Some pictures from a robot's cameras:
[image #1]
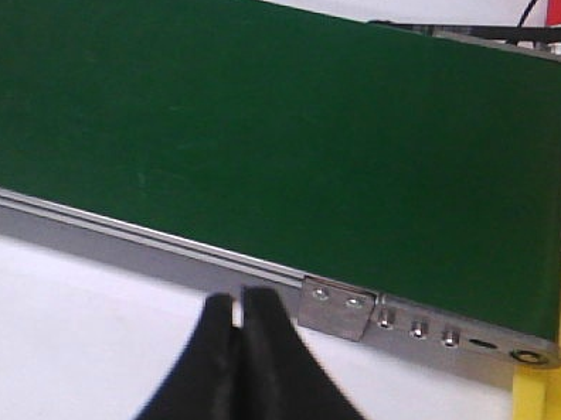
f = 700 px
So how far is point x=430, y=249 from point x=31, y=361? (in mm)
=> I get 211mm.
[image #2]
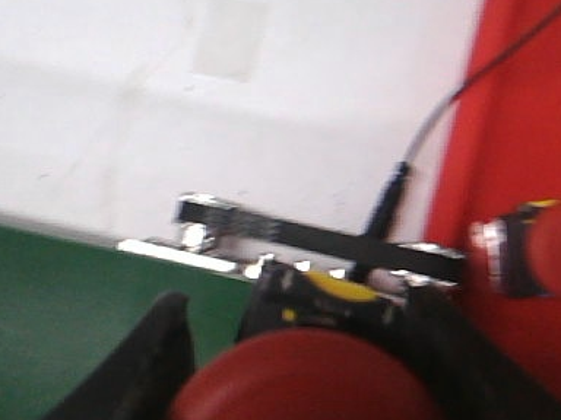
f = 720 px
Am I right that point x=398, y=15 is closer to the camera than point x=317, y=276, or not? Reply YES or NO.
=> NO
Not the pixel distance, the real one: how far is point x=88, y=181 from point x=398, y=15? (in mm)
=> I get 169mm.
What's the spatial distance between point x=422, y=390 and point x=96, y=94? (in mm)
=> It's about 288mm.
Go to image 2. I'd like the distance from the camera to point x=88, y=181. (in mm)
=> Around 343mm.
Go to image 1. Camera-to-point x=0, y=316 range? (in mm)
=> Its depth is about 374mm.
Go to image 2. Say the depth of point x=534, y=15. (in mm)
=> Approximately 339mm.
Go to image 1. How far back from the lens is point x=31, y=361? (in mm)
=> Its depth is about 365mm.
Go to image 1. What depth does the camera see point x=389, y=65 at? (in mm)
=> Roughly 365mm from the viewpoint.
